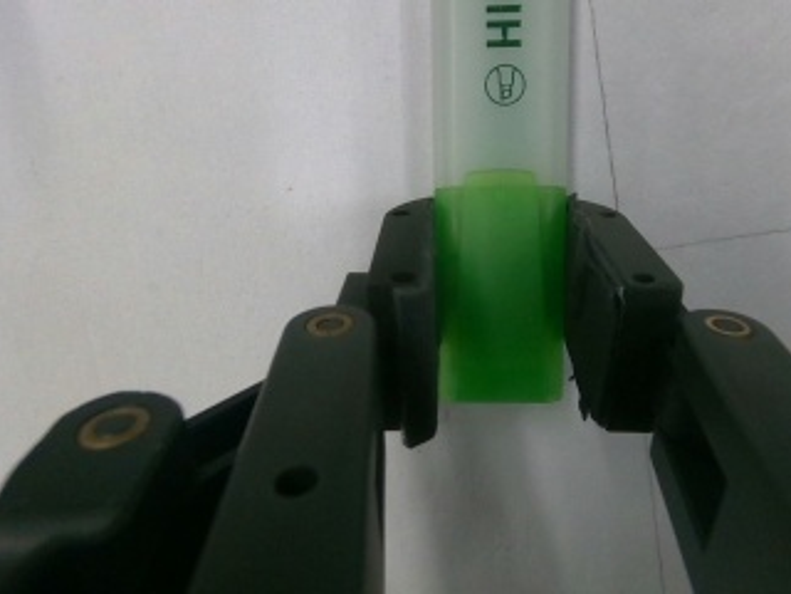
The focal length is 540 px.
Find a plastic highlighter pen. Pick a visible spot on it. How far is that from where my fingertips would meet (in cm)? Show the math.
Where the fingertips would meet: at (486, 274), depth ≈ 10.8 cm
Plastic highlighter pen: at (500, 40), depth ≈ 9.1 cm
Forward = object depth − fingertip depth = 9.1 − 10.8 = -1.7 cm
Right of the fingertips ≈ 0.2 cm
Down from the fingertips ≈ -3.9 cm
Distance = √(forward² + right² + down²) = √((-1.7)² + 0.2² + (-3.9)²) = 4.3 cm
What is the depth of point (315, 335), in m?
0.07
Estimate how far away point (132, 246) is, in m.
0.11
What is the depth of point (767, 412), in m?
0.06
